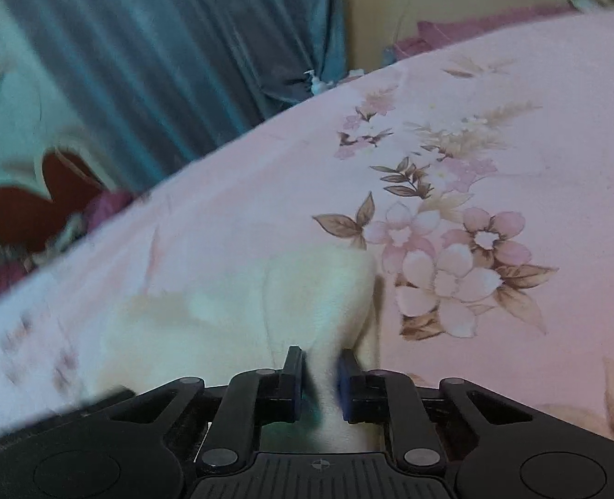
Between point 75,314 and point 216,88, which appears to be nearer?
point 75,314

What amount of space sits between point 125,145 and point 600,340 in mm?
1661

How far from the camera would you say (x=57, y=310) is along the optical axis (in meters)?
0.365

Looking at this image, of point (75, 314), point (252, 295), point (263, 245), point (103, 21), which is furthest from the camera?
point (103, 21)

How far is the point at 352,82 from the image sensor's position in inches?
15.00

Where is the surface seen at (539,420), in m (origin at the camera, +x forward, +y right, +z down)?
(0.057, 0.052, 0.037)

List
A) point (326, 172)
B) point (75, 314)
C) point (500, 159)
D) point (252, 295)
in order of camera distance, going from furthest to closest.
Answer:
1. point (75, 314)
2. point (326, 172)
3. point (500, 159)
4. point (252, 295)

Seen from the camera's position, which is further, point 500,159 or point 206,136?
point 206,136

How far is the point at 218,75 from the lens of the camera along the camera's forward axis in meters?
1.219

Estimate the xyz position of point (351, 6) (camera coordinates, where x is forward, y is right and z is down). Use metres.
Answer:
(1.113, 0.166, -0.968)

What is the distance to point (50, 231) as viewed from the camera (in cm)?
156.7

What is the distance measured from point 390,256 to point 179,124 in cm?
140.7

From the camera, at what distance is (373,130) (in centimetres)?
30.3

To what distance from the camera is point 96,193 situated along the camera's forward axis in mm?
1507

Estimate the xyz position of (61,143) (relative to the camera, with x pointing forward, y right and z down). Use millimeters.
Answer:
(1316, -1198, -542)

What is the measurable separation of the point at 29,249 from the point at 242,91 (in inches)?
62.48

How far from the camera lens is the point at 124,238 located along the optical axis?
387 millimetres

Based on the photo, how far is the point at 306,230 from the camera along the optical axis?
10.10 inches

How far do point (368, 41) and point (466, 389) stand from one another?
1.462 meters

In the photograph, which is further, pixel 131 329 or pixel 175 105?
pixel 175 105

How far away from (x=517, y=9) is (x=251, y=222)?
1.684 metres

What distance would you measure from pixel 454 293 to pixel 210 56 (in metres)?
1.348

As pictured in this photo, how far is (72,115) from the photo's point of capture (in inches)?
49.67
